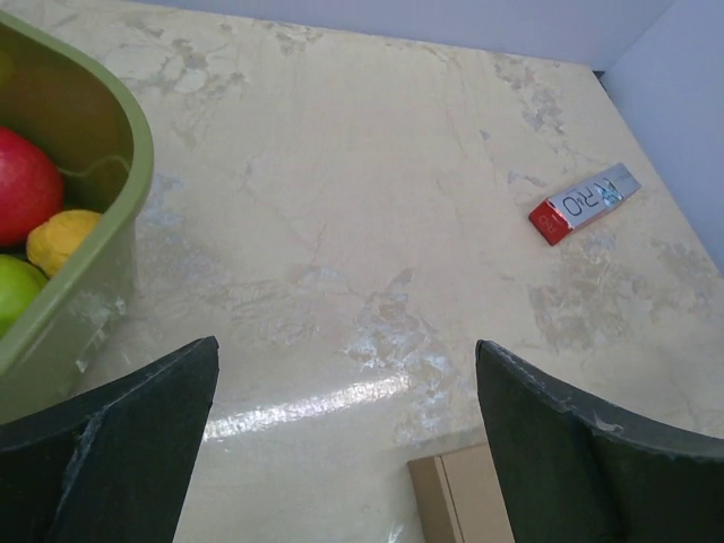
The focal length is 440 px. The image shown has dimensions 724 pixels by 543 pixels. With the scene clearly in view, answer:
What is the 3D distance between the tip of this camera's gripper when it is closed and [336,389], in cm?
23.6

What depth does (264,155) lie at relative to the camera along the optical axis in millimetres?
453

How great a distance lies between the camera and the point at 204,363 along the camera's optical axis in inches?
5.27

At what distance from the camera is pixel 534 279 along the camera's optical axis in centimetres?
51.3

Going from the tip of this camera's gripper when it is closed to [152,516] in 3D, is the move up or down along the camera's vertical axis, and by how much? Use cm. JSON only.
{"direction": "down", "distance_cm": 3.2}

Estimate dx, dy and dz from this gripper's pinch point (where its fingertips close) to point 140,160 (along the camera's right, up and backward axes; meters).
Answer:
(-0.102, 0.080, -0.063)

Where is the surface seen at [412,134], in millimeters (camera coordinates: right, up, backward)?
(54, 176, -549)

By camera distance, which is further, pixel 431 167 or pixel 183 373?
pixel 431 167

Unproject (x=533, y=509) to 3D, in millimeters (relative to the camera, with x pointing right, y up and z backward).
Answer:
(36, -52, -97)

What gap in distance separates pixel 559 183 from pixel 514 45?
0.885 ft

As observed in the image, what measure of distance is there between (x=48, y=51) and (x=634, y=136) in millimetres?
827

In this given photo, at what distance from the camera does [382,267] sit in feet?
1.457

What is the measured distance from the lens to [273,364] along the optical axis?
0.362m

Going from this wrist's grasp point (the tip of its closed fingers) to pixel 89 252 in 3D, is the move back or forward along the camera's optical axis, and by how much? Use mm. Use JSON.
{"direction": "forward", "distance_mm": 36}

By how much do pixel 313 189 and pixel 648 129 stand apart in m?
0.668

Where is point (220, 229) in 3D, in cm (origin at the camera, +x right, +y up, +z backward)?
(-13.5, 4.2, -39.9)

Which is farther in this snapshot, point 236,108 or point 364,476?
point 236,108

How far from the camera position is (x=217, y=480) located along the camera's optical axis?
31.2cm

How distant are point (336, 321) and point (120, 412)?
1.025 ft

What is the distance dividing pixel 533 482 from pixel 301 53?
1.843 feet

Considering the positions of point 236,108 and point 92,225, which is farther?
point 236,108

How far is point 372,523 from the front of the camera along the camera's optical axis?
0.336 meters

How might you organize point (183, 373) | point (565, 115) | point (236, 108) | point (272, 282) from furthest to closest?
point (565, 115) > point (236, 108) > point (272, 282) > point (183, 373)

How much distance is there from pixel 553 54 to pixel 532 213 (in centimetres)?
39.4

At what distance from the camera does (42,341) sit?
0.197 m

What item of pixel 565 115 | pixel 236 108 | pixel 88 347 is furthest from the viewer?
pixel 565 115

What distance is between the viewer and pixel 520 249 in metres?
0.527
